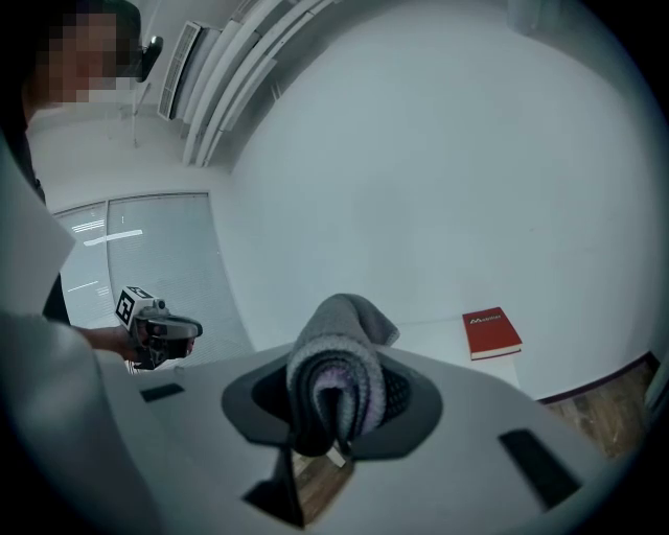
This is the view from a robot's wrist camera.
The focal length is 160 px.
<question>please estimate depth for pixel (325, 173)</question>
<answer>0.839 metres from the camera.</answer>
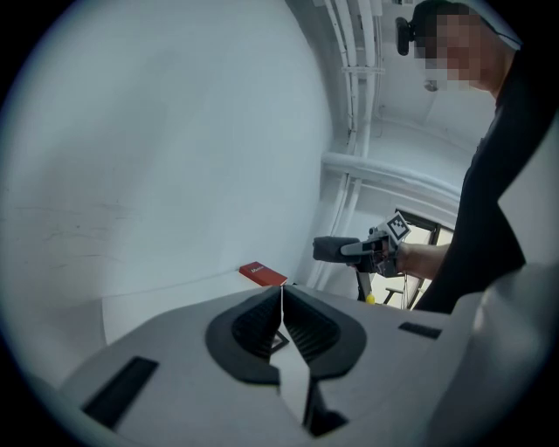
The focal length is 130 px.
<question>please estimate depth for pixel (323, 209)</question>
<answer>1.975 metres from the camera.</answer>
